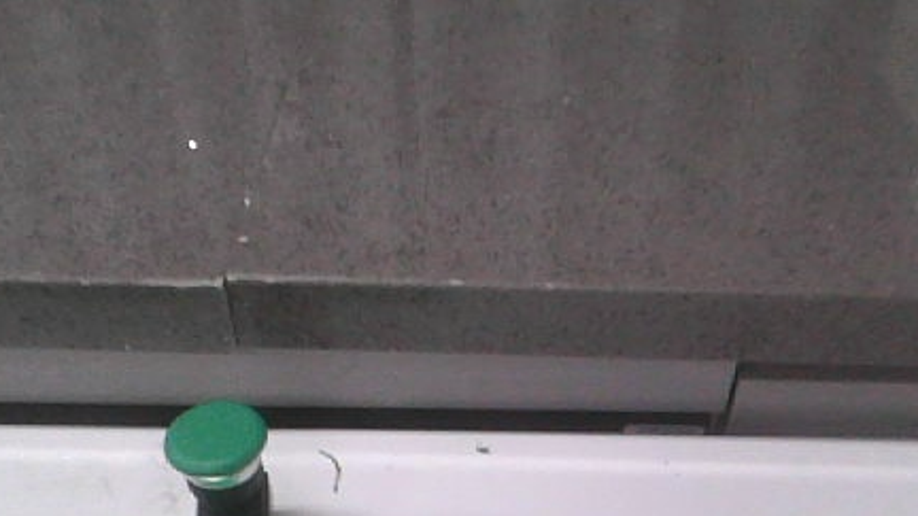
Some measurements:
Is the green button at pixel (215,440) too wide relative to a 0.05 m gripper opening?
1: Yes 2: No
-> 2
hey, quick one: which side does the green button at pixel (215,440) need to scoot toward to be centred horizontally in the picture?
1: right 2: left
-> 1
